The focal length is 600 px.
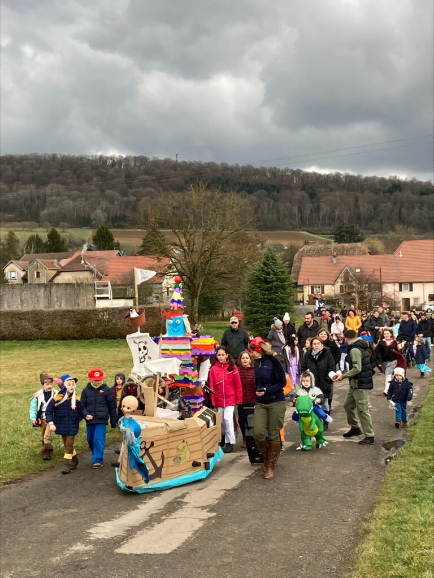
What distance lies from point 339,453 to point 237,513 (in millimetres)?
3383

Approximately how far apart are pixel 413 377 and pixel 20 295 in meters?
32.0

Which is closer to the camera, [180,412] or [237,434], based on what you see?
[180,412]

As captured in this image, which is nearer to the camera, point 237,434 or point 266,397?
point 266,397

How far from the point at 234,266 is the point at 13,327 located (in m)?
14.9

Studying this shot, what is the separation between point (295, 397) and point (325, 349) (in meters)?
1.55

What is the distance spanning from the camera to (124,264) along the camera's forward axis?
68375 millimetres

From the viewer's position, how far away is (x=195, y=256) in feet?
132

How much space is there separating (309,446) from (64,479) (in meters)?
4.12

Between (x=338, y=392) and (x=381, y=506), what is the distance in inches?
389

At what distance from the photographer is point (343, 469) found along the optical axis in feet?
30.0

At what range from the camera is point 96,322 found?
3688cm

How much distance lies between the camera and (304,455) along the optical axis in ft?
33.1

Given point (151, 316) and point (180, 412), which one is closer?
point (180, 412)

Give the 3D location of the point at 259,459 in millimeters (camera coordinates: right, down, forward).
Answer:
(686, 2735, 9688)

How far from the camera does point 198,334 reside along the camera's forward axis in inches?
603

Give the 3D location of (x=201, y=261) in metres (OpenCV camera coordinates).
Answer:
(-1.04, -1.85, 40.25)

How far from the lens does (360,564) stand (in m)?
5.70

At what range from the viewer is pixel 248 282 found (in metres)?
39.8

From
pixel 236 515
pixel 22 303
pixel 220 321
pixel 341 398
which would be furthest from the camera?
pixel 220 321

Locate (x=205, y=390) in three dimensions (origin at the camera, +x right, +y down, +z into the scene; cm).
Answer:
(-22, 193, 1147)

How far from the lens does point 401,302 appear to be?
242 feet

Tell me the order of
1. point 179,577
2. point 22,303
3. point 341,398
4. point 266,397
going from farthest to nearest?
1. point 22,303
2. point 341,398
3. point 266,397
4. point 179,577
